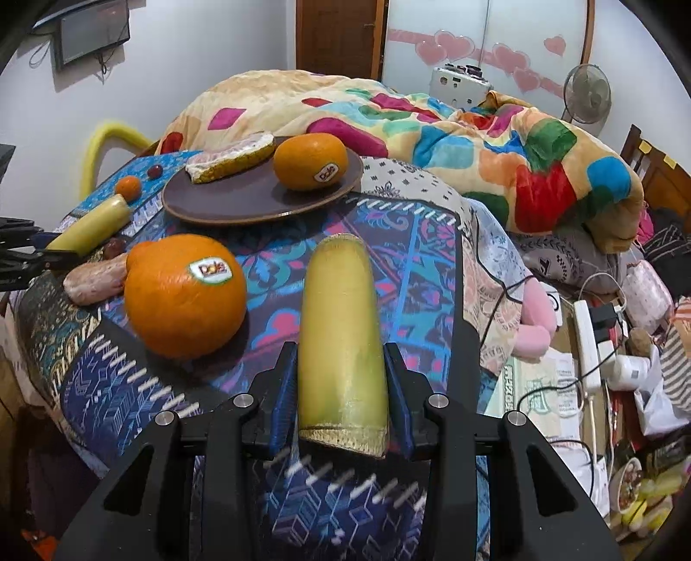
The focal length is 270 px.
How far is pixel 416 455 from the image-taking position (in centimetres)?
6.0

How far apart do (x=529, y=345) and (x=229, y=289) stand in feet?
1.250

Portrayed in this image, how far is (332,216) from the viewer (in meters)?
0.208

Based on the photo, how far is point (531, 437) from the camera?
5.0 cm

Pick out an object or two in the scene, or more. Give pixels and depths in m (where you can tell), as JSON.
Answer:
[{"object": "power strip", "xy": [587, 341]}, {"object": "large orange", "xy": [186, 296], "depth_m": 0.097}, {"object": "bulky colourful quilt", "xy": [475, 143], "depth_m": 0.449}]

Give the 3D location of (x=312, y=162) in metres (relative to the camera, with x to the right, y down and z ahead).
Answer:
(-0.019, -0.094, 0.187)

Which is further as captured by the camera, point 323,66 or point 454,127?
point 323,66

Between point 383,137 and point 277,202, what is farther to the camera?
point 383,137

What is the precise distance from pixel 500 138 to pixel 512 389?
63.4cm

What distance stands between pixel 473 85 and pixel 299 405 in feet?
5.687

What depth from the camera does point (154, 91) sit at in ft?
2.954

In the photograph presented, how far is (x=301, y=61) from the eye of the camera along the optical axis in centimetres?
195.9

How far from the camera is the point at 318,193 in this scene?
210 mm

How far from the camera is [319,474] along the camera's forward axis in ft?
0.312

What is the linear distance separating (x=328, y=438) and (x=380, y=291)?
10.1 cm

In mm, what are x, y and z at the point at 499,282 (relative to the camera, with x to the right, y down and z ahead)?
(242, -6, 348)

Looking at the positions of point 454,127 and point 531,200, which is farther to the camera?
point 454,127

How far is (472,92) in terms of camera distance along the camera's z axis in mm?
1093
